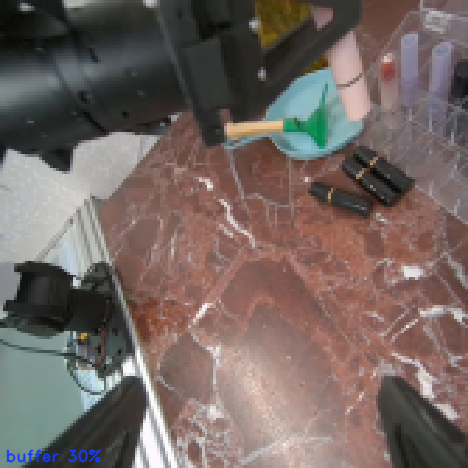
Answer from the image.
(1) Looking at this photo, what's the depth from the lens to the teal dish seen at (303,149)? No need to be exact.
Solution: 39 cm.
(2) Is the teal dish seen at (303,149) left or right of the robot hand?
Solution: That's right.
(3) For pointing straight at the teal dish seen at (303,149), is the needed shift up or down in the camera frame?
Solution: Up.
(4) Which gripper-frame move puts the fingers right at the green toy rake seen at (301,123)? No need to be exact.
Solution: 6 cm right, 5 cm up and 36 cm forward.
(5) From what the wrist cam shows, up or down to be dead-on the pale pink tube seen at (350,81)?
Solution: Go up to aim at the pale pink tube seen at (350,81).
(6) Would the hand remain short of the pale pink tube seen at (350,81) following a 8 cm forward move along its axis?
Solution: yes
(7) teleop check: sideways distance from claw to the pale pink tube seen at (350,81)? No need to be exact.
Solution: About 6 cm right.
